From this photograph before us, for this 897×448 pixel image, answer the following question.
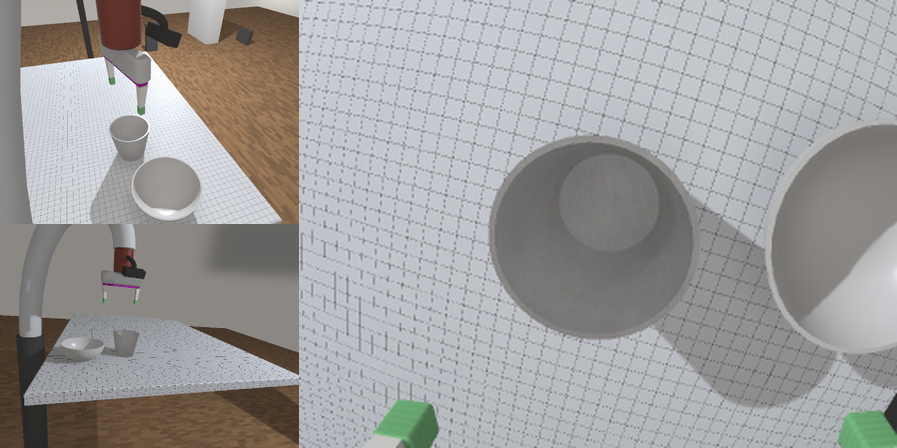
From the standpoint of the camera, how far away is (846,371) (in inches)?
11.19

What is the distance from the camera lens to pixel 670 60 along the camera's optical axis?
0.813ft

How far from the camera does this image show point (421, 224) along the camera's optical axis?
29.2 cm

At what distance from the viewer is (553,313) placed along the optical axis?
0.708 ft

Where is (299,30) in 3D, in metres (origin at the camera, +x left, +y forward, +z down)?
(0.211, 0.266, -0.138)

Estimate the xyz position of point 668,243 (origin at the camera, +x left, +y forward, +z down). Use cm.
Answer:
(-3.5, 23.3, 1.0)

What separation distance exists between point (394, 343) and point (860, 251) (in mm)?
329

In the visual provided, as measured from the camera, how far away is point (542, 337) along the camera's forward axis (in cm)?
30.3

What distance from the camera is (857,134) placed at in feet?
0.72

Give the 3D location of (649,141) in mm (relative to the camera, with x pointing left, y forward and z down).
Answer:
(-28, 261, -47)

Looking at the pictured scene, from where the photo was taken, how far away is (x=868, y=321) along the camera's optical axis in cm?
24.2

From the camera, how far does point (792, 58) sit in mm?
238

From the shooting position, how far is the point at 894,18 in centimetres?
22.1
